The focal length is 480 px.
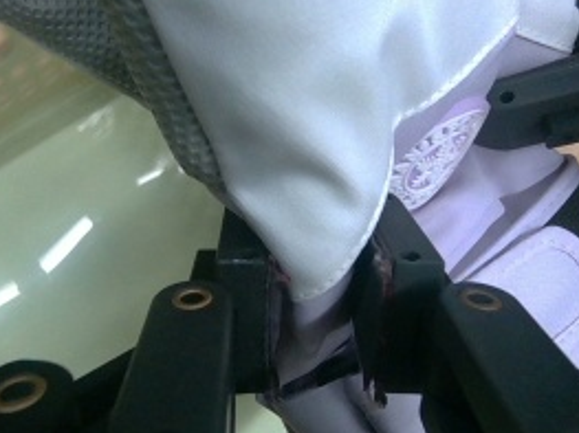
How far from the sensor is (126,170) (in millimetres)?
281

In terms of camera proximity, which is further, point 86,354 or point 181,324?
point 86,354

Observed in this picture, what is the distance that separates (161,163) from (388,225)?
225mm

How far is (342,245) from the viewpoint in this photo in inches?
3.13

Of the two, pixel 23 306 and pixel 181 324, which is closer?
pixel 181 324

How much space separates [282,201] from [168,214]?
0.706ft

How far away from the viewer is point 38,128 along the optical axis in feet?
0.90

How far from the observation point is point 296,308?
3.43 inches

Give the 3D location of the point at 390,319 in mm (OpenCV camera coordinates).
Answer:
(16, 16, 77)

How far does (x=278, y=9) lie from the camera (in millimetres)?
61

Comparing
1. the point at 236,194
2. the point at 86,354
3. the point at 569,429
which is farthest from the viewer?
the point at 86,354

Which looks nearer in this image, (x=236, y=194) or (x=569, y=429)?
(x=569, y=429)

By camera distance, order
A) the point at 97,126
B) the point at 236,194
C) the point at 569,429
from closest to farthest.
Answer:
the point at 569,429
the point at 236,194
the point at 97,126

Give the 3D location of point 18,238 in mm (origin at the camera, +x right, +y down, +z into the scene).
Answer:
(-148, 12, 253)

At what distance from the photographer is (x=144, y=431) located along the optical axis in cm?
4.8

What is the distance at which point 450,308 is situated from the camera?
7.0 cm

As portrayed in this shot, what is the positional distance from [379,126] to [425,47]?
0.02 metres

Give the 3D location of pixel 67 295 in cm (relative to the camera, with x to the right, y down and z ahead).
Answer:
(-11.9, 4.2, 25.0)

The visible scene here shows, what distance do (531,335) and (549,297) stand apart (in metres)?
0.08

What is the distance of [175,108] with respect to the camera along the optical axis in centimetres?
7.1

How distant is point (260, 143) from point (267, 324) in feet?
0.10

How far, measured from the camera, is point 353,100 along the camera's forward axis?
0.232 ft
